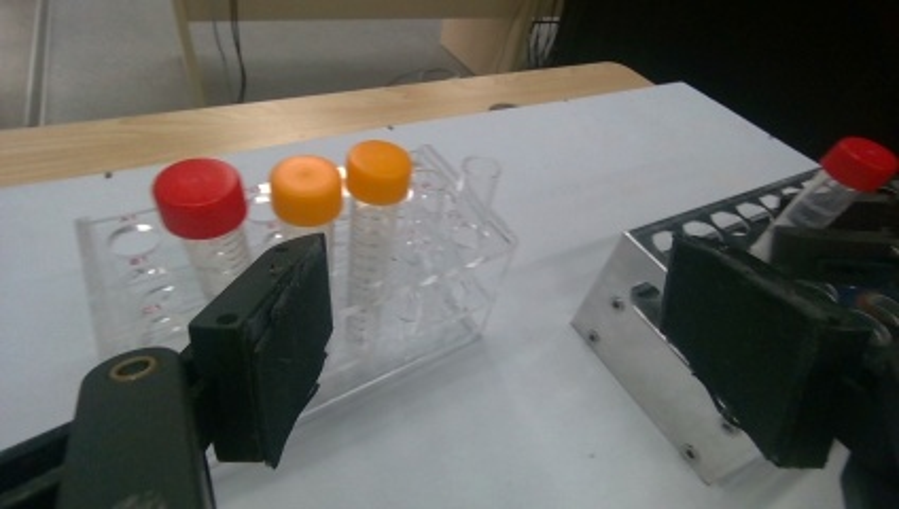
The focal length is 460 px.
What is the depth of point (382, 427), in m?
0.21
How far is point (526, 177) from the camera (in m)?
0.36
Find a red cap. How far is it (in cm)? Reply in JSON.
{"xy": [198, 187], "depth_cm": 11.1}
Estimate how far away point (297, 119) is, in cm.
40.5
